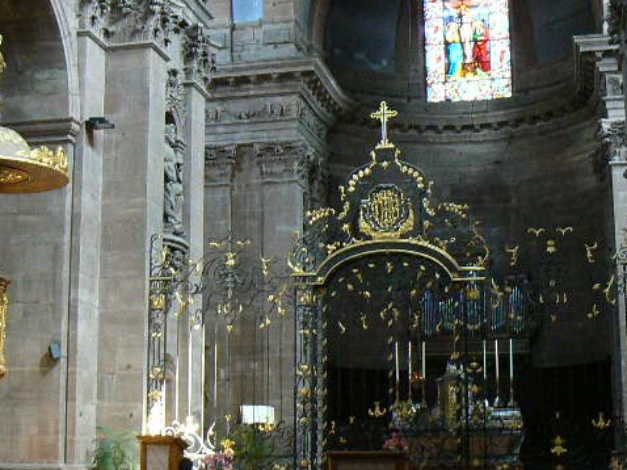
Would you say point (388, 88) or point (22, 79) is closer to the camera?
point (22, 79)

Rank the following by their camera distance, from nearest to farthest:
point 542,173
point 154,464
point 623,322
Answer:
point 154,464
point 623,322
point 542,173

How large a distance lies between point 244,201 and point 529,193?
28.6 feet

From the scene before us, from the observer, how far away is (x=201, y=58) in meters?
22.7

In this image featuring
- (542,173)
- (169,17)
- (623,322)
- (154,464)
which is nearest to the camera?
(154,464)

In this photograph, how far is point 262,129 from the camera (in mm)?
30863

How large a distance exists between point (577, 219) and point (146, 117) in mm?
17090

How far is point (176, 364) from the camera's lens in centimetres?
2060

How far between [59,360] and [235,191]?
13469 mm

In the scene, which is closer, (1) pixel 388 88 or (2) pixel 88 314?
(2) pixel 88 314

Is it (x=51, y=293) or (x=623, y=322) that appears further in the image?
(x=623, y=322)

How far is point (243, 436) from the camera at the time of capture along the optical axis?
22953mm

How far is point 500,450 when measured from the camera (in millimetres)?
27284

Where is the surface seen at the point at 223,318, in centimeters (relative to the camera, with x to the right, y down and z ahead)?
(-219, 203, 2987)

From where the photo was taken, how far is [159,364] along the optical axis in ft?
63.4

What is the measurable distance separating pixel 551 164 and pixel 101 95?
17814 mm

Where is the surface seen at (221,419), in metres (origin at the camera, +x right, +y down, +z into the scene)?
(-2.19, 4.37, 29.03)

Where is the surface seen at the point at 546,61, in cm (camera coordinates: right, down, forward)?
(664, -496, 3528)

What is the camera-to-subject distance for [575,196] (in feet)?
110

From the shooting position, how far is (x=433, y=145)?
1404 inches

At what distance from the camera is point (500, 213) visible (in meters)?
34.9

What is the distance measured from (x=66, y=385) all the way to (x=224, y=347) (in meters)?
11.8

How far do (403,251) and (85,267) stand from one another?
5.05 metres
